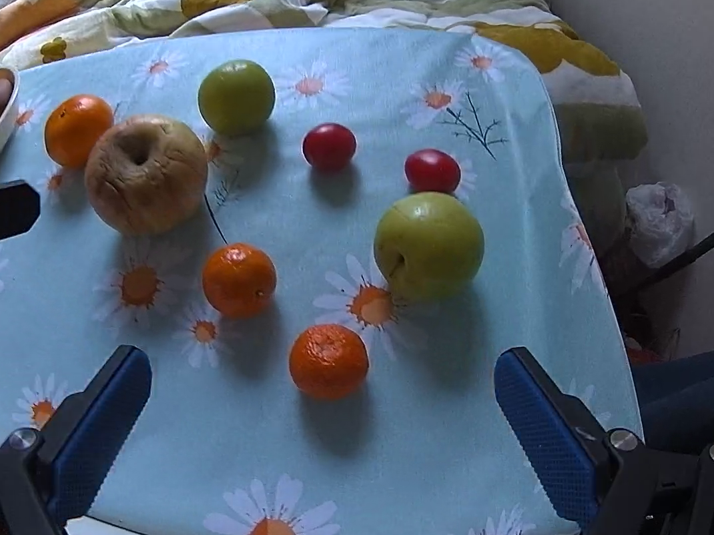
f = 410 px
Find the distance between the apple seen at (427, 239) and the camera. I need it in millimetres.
181
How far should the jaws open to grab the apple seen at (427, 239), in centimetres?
5.3
